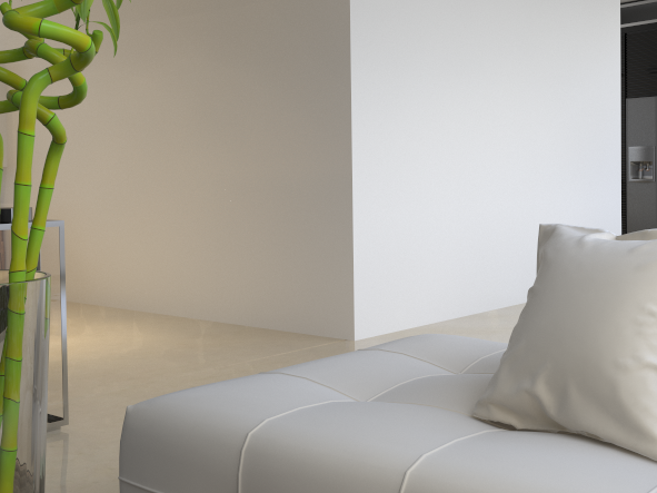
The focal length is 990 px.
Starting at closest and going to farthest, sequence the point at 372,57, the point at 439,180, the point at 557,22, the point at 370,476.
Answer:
the point at 370,476 < the point at 372,57 < the point at 439,180 < the point at 557,22

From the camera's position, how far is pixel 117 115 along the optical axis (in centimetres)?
751

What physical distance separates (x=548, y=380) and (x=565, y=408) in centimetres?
7

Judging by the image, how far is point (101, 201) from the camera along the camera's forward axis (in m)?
7.71

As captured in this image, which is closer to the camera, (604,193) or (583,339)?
(583,339)

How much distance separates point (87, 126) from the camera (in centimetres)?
777

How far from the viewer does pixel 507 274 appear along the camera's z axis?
748 cm

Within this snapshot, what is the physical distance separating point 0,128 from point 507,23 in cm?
441

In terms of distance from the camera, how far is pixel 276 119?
6.42m

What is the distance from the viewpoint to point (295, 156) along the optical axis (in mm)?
6337

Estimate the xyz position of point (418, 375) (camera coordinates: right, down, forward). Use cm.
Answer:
(26, 37, 288)

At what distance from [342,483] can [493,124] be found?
5448mm

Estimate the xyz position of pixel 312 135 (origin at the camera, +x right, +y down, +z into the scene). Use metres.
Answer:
(-0.10, -0.71, 6.23)

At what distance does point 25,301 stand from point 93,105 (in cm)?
676

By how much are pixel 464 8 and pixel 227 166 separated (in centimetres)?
201

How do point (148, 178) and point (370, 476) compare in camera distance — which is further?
point (148, 178)

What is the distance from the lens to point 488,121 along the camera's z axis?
7201 mm

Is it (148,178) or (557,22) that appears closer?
(148,178)

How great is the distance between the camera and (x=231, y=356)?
566 cm

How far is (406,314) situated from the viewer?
6.52 metres

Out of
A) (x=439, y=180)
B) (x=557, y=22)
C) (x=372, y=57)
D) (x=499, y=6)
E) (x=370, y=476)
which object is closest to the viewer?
(x=370, y=476)

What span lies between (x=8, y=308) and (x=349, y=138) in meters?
4.92

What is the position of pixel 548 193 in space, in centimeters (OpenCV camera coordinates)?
(176, -43, 792)
